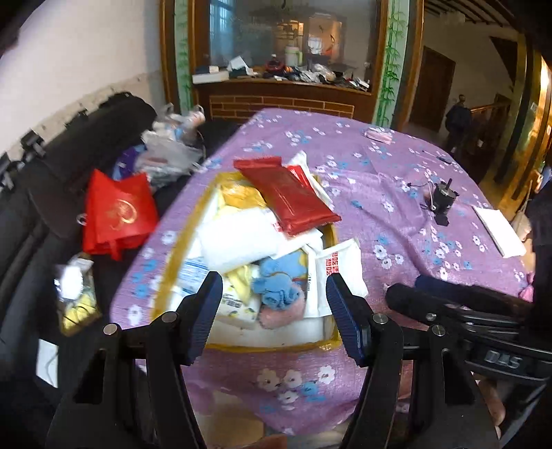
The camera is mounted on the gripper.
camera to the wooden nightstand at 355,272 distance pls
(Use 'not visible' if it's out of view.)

not visible

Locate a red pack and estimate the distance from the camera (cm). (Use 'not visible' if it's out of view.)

289,194, 26.2 centimetres

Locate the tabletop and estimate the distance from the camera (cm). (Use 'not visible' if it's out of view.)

396,193, 40.1 centimetres

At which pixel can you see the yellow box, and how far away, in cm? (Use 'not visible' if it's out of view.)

331,340, 16.5 centimetres

